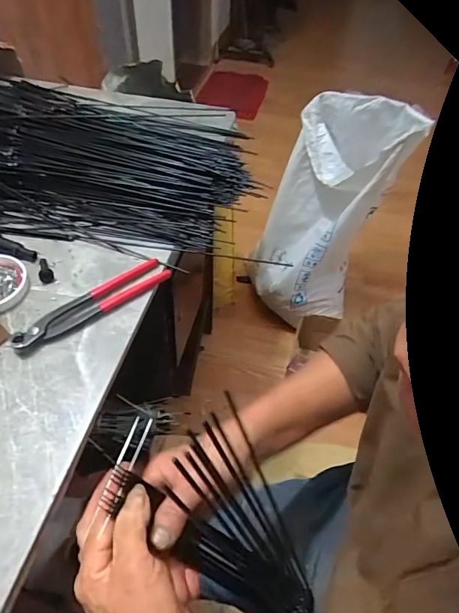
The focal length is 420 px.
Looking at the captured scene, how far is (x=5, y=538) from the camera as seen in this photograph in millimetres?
344

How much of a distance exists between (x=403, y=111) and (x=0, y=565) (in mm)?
1380

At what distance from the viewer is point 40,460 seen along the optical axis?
0.39m

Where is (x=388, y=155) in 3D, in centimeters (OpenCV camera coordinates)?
(40.5, -38.3, 106.7)

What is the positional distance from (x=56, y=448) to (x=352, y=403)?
295 mm

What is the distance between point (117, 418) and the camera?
118.2 cm

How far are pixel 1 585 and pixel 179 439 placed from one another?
90.7cm

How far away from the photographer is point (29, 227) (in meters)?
0.60

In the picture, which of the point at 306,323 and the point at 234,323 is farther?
the point at 234,323

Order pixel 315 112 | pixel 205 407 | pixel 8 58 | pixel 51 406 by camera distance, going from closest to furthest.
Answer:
1. pixel 51 406
2. pixel 8 58
3. pixel 315 112
4. pixel 205 407

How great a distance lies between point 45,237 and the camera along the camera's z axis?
59.6cm

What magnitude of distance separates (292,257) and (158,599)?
122.3cm

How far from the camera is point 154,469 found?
35.4 cm

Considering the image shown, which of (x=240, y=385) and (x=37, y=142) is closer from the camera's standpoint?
(x=37, y=142)

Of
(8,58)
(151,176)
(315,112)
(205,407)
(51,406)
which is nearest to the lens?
(51,406)

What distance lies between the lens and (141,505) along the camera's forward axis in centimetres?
32.0

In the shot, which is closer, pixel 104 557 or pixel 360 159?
pixel 104 557

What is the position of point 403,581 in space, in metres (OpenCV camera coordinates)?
(0.106, 0.167, 0.255)

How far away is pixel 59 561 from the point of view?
3.364 ft

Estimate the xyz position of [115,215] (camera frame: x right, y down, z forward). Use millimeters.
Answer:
(-169, -135, 622)

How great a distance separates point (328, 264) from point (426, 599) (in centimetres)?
117.2

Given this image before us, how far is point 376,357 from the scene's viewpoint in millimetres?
423

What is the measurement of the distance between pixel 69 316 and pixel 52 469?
0.17m
